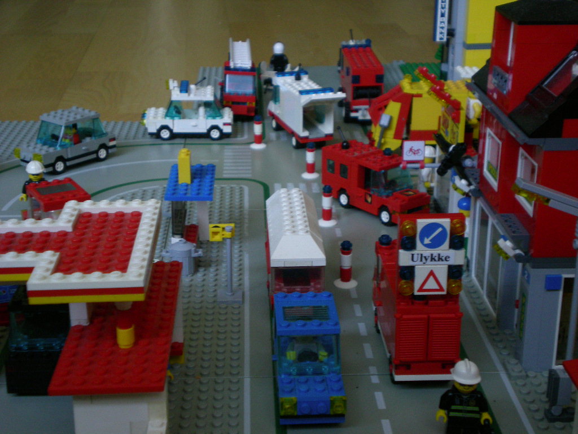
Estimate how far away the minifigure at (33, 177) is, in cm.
72.6
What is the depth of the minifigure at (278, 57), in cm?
116.1
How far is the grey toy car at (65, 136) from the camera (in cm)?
83.8
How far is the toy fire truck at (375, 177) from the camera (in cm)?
73.6
